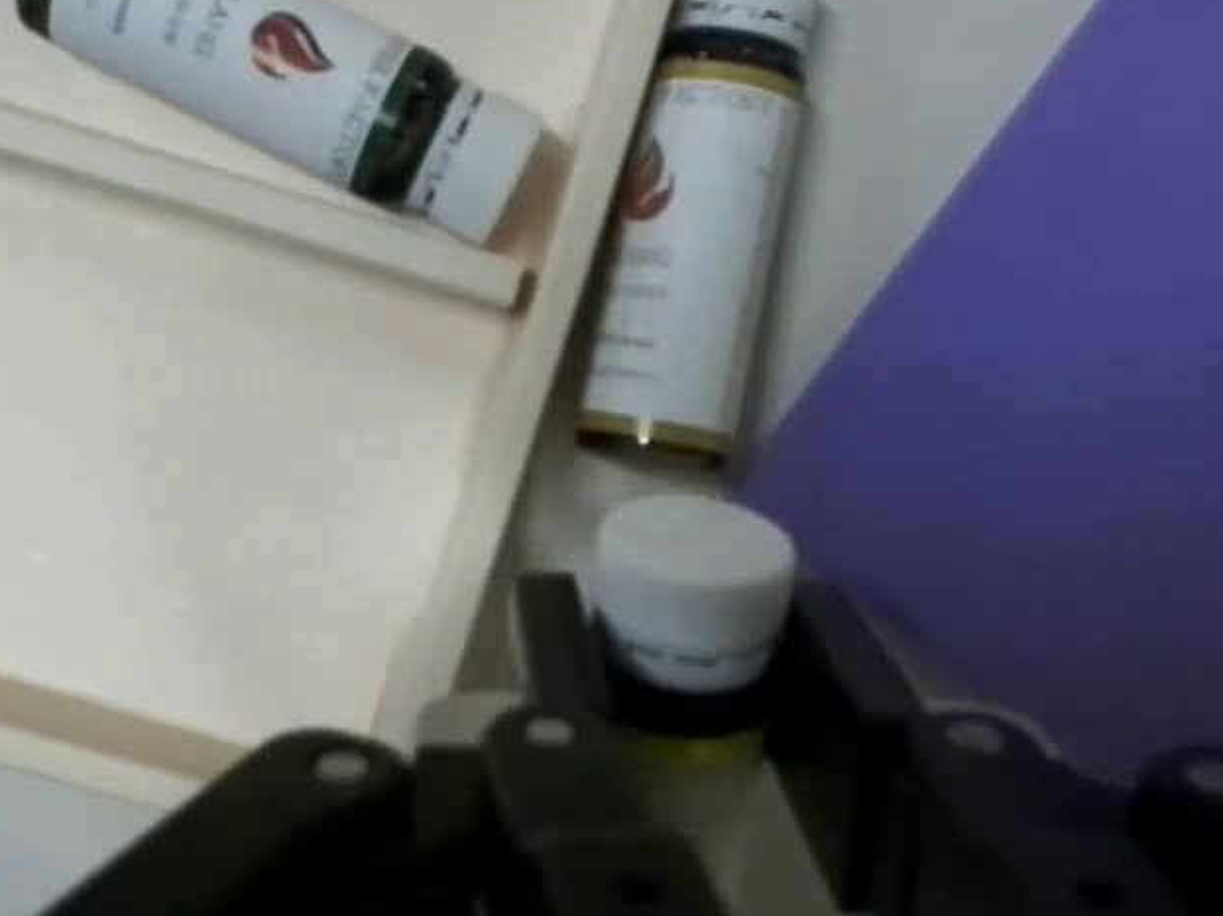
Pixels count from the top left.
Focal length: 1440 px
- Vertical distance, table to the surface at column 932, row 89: 0 millimetres
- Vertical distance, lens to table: 237 millimetres
